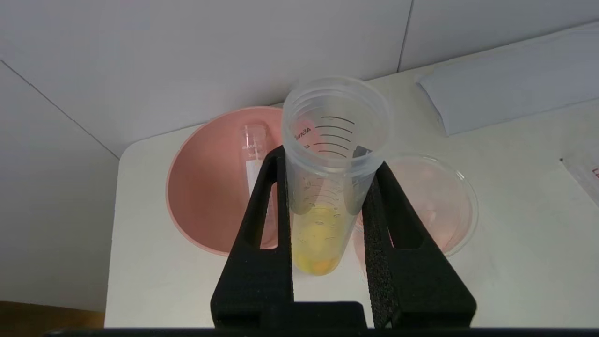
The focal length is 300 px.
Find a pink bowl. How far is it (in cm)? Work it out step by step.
Location: (207, 181)
Opposite edges: (186, 237), (248, 107)
Size in the image = sqrt((248 - 186)**2 + (237 - 107)**2) = 144 px
Actual size ~ 13.8 cm
Depth = focal length * actual size / size in the image = 300 * 13.8 / 144 = 28.8 cm
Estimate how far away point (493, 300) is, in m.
0.261
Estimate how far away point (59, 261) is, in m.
0.577
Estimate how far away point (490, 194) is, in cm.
30.7
